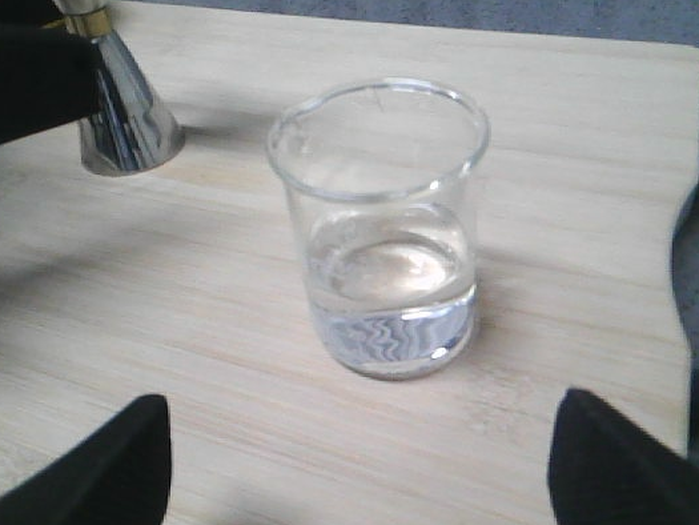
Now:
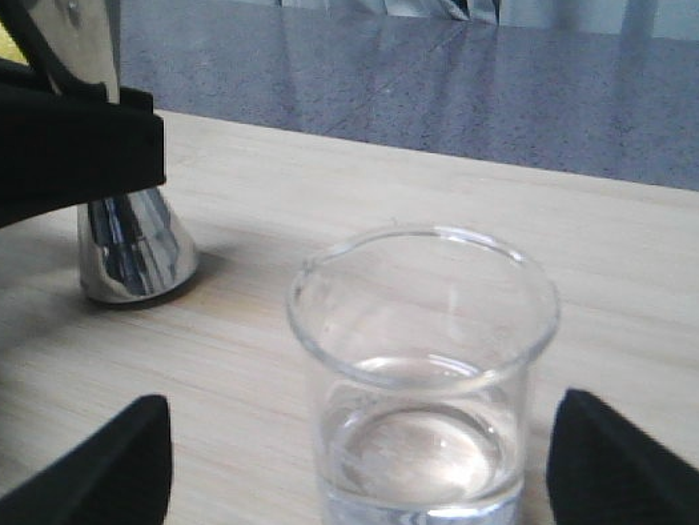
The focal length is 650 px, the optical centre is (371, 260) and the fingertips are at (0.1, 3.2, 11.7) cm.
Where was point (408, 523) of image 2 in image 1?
[381, 324]
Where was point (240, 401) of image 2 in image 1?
[239, 252]
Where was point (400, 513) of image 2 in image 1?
[374, 317]
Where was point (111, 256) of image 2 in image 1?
[108, 137]
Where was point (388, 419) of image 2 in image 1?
[367, 251]
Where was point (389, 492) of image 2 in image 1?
[367, 300]
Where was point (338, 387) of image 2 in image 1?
[322, 225]
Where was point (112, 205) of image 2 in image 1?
[105, 89]
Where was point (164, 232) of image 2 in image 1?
[150, 113]
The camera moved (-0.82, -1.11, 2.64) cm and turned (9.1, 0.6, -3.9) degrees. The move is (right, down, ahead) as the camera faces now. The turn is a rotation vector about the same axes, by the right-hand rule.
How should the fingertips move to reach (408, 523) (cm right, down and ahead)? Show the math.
Match in image 1: (381, 324)
Lens distortion: small
Corrected for the turn = (381, 324) rotated by (-9.1, -0.6, 3.9) degrees = (366, 431)
Disparity in y = 431 - 523 = -92 px
Pixels from centre = 431 - 260 = 171 px
Depth = (focal length · move down - pixels from centre · move ahead) / disparity = (650 · (-1.11) - 171 · 2.64) / (-92) = (-721.5 - 451.44) / (-92) = -1172.94 / (-92) = 12.7 cm
Right of the camera = (x - centre x) · depth / focal length = (408 - 371) · 12.7 / 650 = 0.7 cm
Down from the camera = (y - centre y) · depth / focal length = (523 - 260) · 12.7 / 650 = 5.1 cm
From the fingertips = (right, down, depth) - fingertips = (0.7, 5.1, 12.7) - (0.1, 3.2, 11.7) = (0.6, 1.9, 1.0) cm
Between the fingers? no
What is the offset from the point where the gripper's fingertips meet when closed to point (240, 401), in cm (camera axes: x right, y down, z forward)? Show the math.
Match in image 1: (239, 252)
Lens distortion: small
Corrected for the turn = (239, 252) rotated by (-9.1, -0.6, 3.9) degrees = (228, 347)
Disparity in y = 347 - 401 = -54 px
Pixels from centre = 347 - 260 = 87 px
Depth = (focal length · move down - pixels from centre · move ahead) / disparity = (650 · (-1.11) - 87 · 2.64) / (-54) = (-721.5 - 229.68) / (-54) = -951.18 / (-54) = 17.6 cm
Right of the camera = (x - centre x) · depth / focal length = (240 - 371) · 17.6 / 650 = -3.5 cm
Down from the camera = (y - centre y) · depth / focal length = (401 - 260) · 17.6 / 650 = 3.8 cm
From the fingertips = (right, down, depth) - fingertips = (-3.5, 3.8, 17.6) - (0.1, 3.2, 11.7) = (-3.6, 0.6, 5.9) cm
Between the fingers? no
